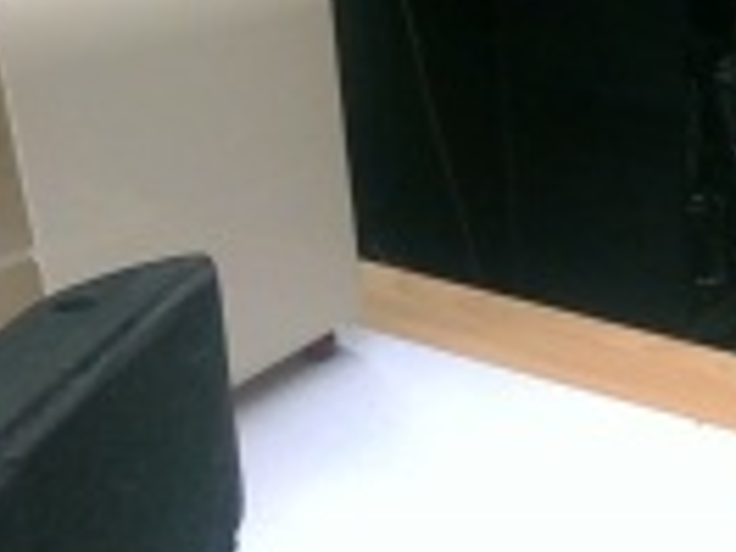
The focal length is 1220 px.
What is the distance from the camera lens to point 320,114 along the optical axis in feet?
1.780

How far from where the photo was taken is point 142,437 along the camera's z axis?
0.081 metres

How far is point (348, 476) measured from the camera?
498mm

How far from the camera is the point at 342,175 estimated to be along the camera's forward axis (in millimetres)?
564

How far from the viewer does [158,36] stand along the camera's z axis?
0.472m

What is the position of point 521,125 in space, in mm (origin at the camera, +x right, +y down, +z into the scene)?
(236, -230, 1846)

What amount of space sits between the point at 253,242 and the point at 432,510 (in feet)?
0.452

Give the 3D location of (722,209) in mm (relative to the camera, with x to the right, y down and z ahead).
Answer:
(617, -116, 2053)

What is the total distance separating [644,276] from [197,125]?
4.692 feet

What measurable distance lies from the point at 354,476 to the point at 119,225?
5.14 inches

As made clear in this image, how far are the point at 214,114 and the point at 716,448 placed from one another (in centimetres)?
24.1

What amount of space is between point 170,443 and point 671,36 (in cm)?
169.1

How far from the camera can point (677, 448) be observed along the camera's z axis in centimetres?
48.6

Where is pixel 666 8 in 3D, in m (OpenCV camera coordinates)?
(0.420, -0.380, 1.665)

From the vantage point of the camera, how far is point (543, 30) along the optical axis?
1767 millimetres

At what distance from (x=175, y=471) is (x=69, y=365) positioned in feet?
0.040

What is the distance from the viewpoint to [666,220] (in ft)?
5.856

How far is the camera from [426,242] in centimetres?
182.5
